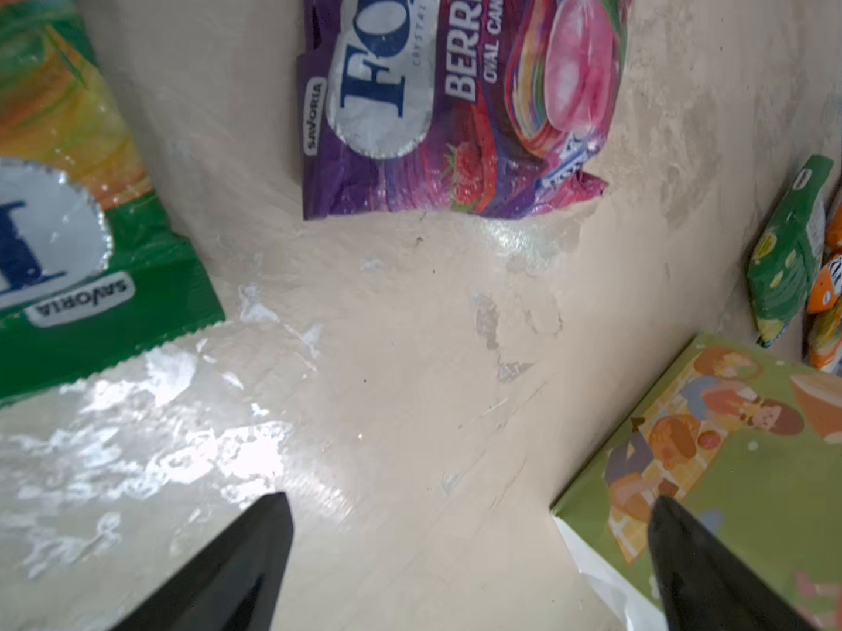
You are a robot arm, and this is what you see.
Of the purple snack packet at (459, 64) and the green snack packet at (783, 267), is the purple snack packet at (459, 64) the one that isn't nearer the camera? no
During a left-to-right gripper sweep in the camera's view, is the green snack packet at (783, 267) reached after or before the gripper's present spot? after
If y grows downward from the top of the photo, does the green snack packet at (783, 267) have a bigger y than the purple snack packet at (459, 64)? yes
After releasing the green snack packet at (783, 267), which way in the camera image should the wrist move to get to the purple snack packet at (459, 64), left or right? left
